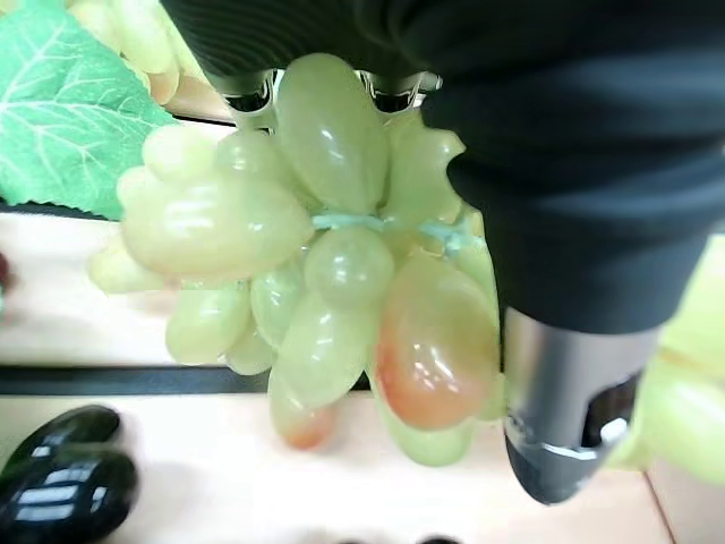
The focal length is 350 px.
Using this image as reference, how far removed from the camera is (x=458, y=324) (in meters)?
0.077

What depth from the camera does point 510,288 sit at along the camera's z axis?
0.206ft

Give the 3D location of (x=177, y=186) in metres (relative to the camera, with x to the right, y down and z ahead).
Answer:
(-0.045, -0.025, 0.083)

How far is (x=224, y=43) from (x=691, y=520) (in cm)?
21.7

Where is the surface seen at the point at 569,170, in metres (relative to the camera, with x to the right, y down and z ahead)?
(0.026, -0.016, 0.047)

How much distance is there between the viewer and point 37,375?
0.126 metres

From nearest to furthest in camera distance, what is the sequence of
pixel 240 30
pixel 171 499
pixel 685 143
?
pixel 685 143
pixel 240 30
pixel 171 499

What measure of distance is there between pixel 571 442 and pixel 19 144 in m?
0.195

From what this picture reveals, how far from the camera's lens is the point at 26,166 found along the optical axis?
130 millimetres

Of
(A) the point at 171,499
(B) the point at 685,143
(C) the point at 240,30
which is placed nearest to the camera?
(B) the point at 685,143

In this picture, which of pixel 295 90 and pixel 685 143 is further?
pixel 295 90

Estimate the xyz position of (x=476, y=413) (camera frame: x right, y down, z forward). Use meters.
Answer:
(0.024, 0.027, 0.080)

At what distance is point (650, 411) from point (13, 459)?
0.521 feet

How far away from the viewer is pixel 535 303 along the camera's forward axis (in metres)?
0.059

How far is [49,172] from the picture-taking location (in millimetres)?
134

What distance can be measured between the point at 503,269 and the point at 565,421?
3.2cm

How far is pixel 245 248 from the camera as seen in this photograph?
8.2cm

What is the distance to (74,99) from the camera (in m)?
0.134

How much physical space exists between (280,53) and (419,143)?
37 mm

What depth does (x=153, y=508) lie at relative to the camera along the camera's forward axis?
0.110 metres

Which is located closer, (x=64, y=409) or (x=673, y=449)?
(x=673, y=449)

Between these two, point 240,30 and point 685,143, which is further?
point 240,30
